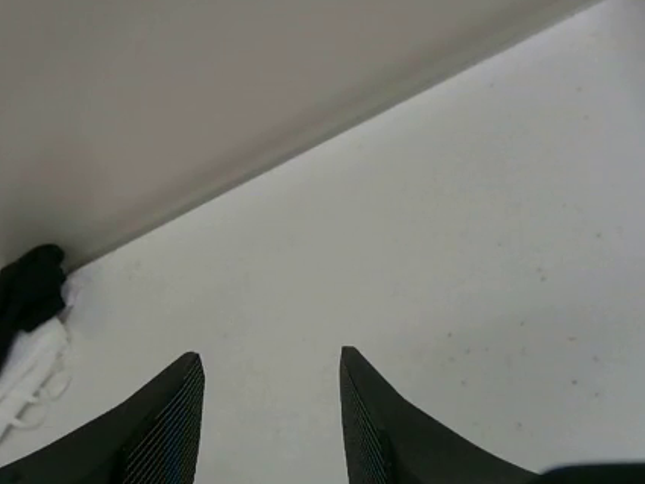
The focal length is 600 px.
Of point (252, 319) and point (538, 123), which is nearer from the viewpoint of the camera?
point (538, 123)

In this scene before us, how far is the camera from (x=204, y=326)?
60.3 centimetres

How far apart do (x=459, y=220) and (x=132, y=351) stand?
384 millimetres

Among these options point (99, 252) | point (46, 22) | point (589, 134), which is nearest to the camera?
point (589, 134)

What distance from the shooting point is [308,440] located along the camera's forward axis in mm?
461

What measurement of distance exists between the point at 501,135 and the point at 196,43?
30.1 centimetres

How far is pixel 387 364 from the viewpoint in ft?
1.502

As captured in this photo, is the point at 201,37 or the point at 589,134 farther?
the point at 201,37

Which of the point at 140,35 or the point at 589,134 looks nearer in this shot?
the point at 589,134

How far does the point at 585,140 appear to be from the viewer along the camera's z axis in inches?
18.41

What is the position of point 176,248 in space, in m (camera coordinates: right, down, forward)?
(-0.174, 0.008, 0.706)

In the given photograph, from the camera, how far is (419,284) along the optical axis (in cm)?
48.1

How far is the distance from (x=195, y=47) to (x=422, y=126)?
0.234 metres

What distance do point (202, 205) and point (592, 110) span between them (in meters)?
0.433

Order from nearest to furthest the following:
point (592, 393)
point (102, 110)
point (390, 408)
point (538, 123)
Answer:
point (390, 408)
point (592, 393)
point (538, 123)
point (102, 110)

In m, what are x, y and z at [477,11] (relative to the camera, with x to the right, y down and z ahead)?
(0.141, -0.211, 0.571)

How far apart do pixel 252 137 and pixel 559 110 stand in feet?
1.083

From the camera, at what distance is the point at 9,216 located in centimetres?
79.7

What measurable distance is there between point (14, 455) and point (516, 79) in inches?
26.94

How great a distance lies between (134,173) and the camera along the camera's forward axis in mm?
733

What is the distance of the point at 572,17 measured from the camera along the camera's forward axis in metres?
0.541

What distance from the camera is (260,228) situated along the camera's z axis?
2.082 ft

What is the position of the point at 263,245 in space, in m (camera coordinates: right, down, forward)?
(-0.062, 0.004, 0.618)
